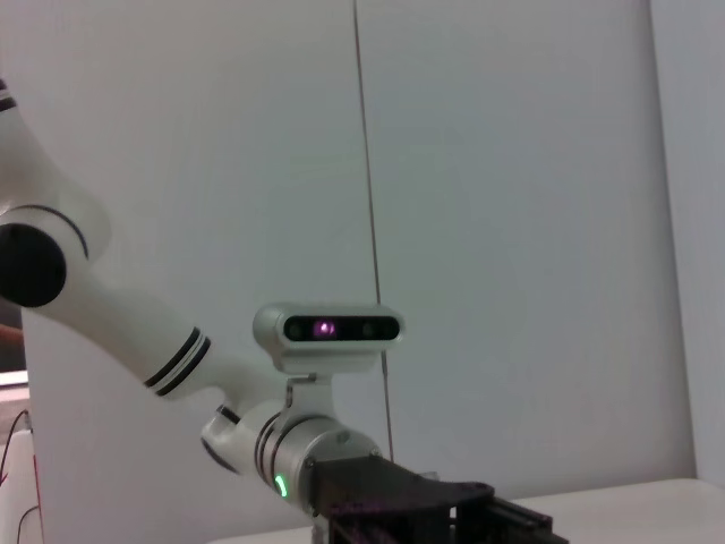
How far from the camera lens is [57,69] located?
70.6 centimetres

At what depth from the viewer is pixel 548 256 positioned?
2.604 feet

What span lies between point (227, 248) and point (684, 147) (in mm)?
523

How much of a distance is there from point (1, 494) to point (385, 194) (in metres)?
1.860

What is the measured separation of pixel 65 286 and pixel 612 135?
0.622 metres

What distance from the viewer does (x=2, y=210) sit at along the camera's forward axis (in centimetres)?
42.8

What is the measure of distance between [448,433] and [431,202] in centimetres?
26.3

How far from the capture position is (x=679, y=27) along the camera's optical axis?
77.0cm

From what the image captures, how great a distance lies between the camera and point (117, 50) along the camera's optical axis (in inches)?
28.21

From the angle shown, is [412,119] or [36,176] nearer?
[36,176]

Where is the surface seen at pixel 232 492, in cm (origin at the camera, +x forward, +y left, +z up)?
(74.0, 14.7, -23.5)

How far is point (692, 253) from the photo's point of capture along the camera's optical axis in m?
0.786

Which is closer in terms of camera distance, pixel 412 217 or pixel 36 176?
pixel 36 176

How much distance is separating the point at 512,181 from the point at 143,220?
40.7 cm

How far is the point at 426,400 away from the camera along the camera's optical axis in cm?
77.6

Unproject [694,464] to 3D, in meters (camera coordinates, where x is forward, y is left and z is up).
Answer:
(0.821, -0.385, -0.226)

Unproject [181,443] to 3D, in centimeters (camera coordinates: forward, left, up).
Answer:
(73.2, 20.0, -18.0)

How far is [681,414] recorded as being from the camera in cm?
82.2

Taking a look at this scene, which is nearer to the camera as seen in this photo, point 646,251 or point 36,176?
point 36,176

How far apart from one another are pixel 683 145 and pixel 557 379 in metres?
0.301

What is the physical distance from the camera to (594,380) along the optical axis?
80.6 centimetres
